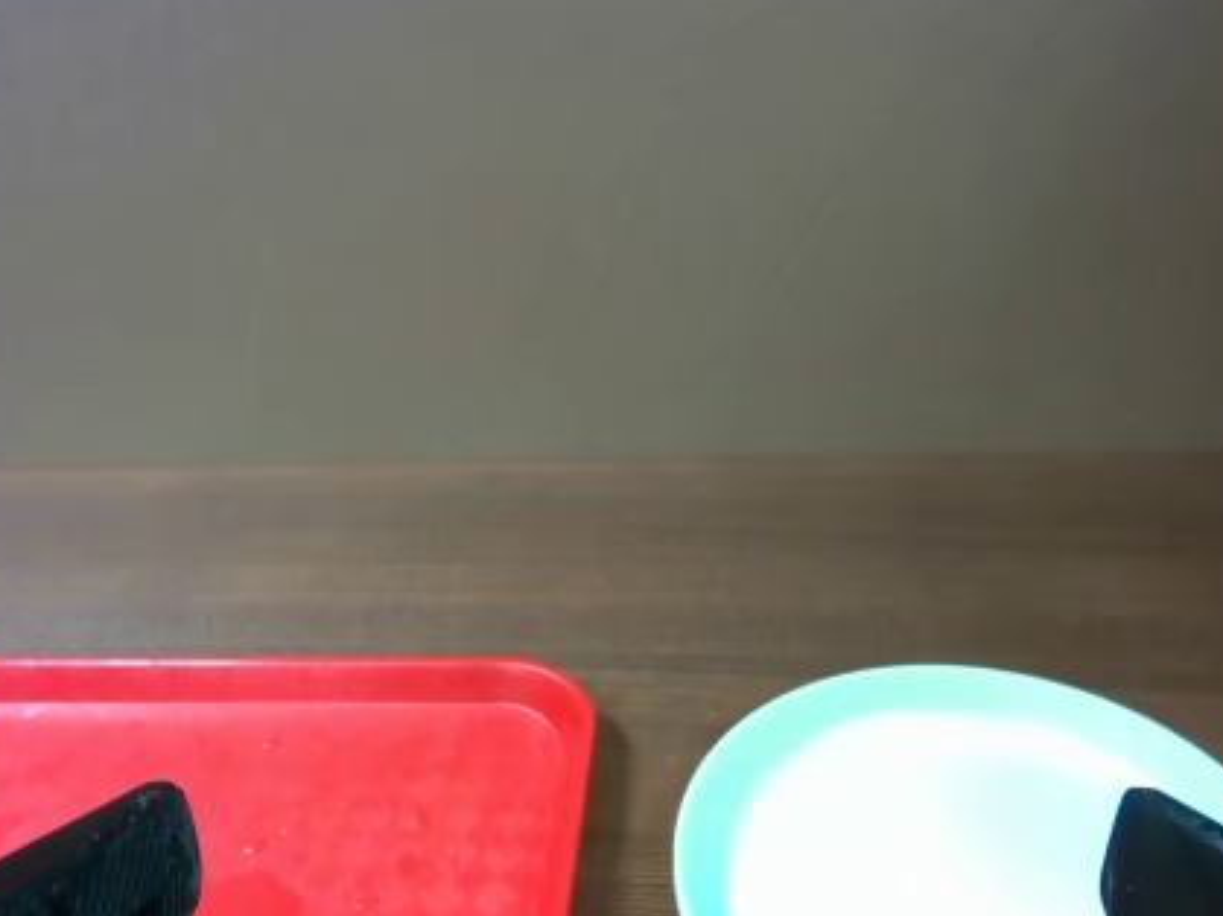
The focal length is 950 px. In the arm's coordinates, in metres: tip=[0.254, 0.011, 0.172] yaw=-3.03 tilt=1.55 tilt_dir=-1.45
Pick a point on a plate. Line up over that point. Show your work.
Plate: pixel (953, 838)
Going straight down, the gripper lands: below the image
Error right in the image ≈ 0.095 m
Error up in the image ≈ 0.171 m
Image right, in the arm's axes = (cos(yaw), sin(yaw)) = (cos(-3.03), sin(-3.03)) = (-0.994, -0.111)
Image up, in the arm's axes = (-sin(yaw), cos(yaw)) = (0.111, -0.994)
Move = error right × image right + error up × image up = 0.095 × (-0.994, -0.111) + 0.171 × (0.111, -0.994) = (-0.075, -0.181) m
Goal = tip + move = (0.254, 0.011) + (-0.075, -0.181) = (0.179, -0.170) m
Length of the move = √((-0.075)² + (-0.181)²) = 0.196 m
Lined up before the move (within 0.02 m)? 0.196 ≥ 0.02, so no
